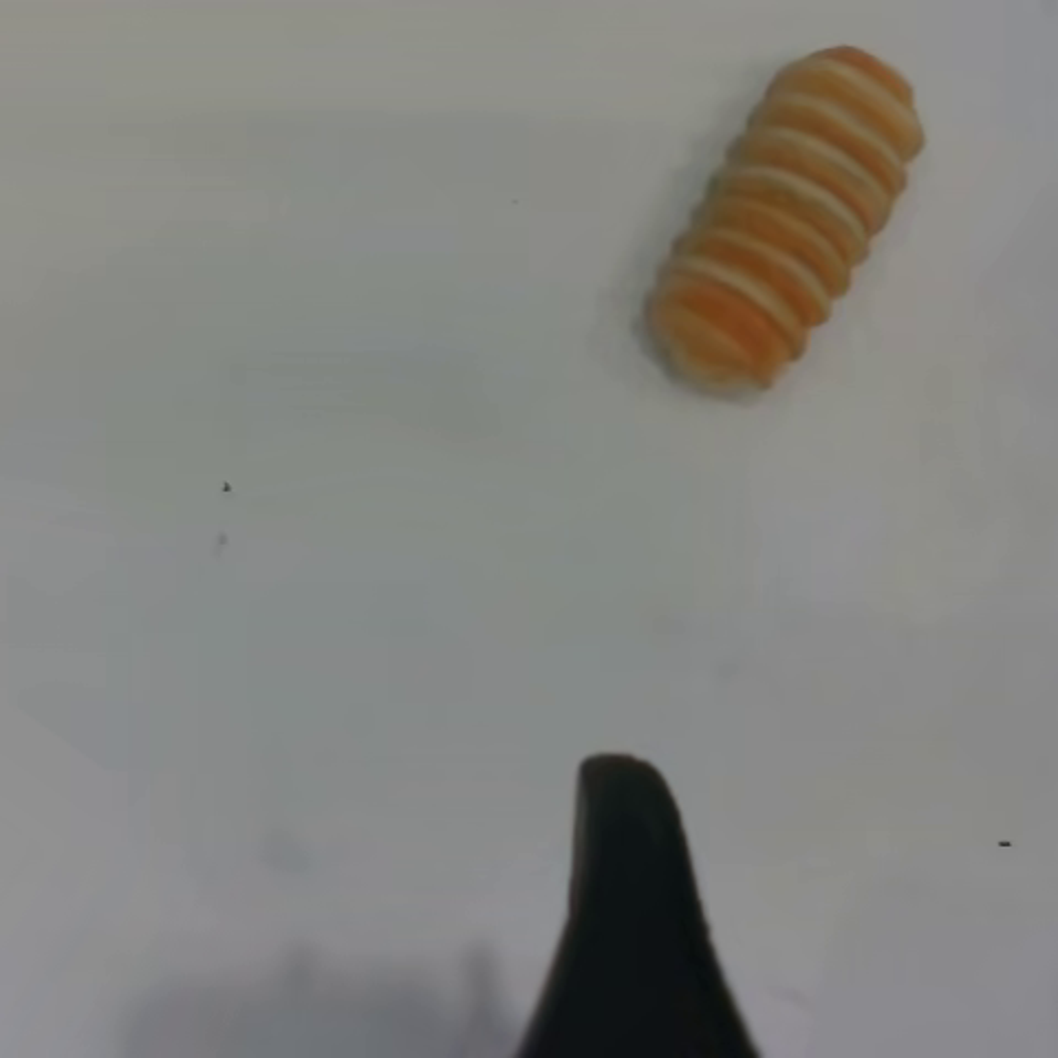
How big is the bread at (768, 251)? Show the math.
Real span ≈ 14.3 cm
Endpoints: (691, 382), (882, 60)
Apparent span = √((882 - 691)² + (382 - 60)²) = 374 px
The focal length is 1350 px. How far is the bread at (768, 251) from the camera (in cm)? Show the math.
Depth = focal length · real span / apparent span = 1350 · 14.3 / 374 = 51.6 cm
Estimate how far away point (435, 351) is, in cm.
51.7
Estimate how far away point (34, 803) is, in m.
0.466
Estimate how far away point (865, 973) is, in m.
0.448
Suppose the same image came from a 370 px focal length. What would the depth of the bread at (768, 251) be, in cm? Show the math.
Depth = focal length · real span / apparent span = 370 · 14.3 / 374 = 14.1 cm
